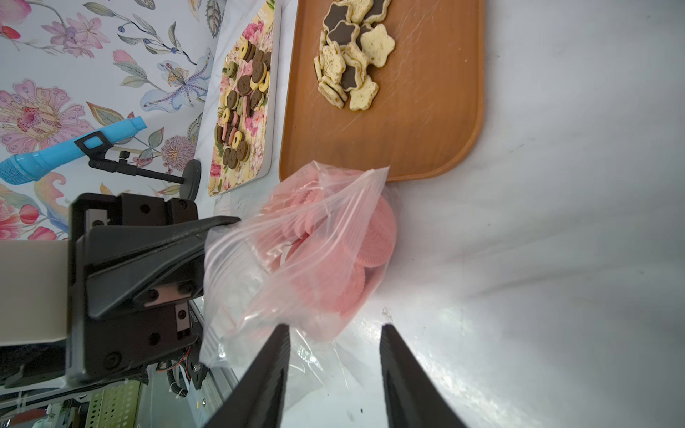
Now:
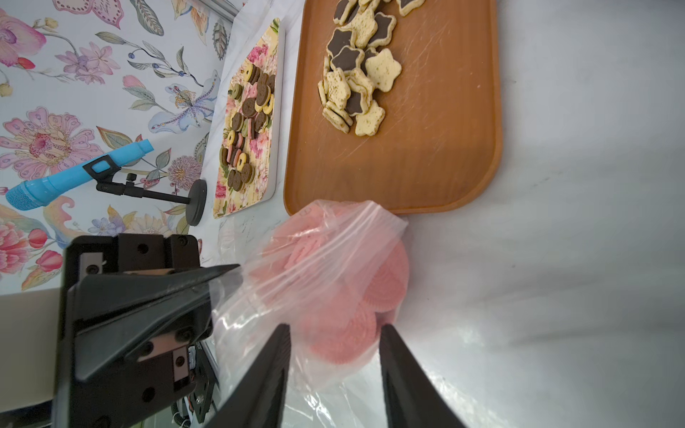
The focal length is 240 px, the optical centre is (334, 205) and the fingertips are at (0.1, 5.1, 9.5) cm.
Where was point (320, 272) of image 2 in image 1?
[317, 223]
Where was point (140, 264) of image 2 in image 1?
[143, 223]
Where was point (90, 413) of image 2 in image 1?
[103, 347]
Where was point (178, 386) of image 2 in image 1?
[181, 336]
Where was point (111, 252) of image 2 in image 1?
[114, 210]
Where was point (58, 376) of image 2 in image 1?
[71, 317]
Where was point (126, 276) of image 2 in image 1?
[132, 227]
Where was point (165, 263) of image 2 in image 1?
[166, 224]
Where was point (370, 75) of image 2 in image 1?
[365, 49]
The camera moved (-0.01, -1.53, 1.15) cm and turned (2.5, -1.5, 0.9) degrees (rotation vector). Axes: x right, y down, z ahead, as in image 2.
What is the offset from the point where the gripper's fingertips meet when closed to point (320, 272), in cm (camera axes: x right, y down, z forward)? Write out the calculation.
Match in image 1: (317, 223)
Lens distortion: small
Without the rotation = (317, 223) rotated by (-2.5, 1.5, -0.9) degrees = (324, 234)
Shift in y = 234 - 272 = -38 px
Pixels from centre = 234 - 205 = 29 px
Depth = (focal length * move down - pixels from centre * move ahead) / shift = (240 * (-1.53) - 29 * 1.15) / (-38) = (-367.2 - 33.35) / (-38) = -400.55 / (-38) = 10.5 cm
Right of the camera ~ -0.6 cm
Down from the camera ~ 2.7 cm
Offset = (right, down, depth) - fingertips = (-0.6, 2.7, 10.5) - (0.1, 5.1, 9.5) = (-0.7, -2.4, 1.0) cm
Between the fingers? no
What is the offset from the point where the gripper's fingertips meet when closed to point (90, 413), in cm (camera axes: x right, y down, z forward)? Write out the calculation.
Match in image 1: (103, 347)
Lens distortion: small
Without the rotation = (103, 347) rotated by (-2.5, 1.5, -0.9) degrees = (111, 361)
Shift in y = 361 - 413 = -52 px
Pixels from centre = 361 - 205 = 156 px
Depth = (focal length * move down - pixels from centre * move ahead) / shift = (240 * (-1.53) - 156 * 1.15) / (-52) = (-367.2 - 179.4) / (-52) = -546.6 / (-52) = 10.5 cm
Right of the camera ~ -10.7 cm
Down from the camera ~ 8.5 cm
Offset = (right, down, depth) - fingertips = (-10.7, 8.5, 10.5) - (0.1, 5.1, 9.5) = (-10.8, 3.4, 1.0) cm
Between the fingers? no
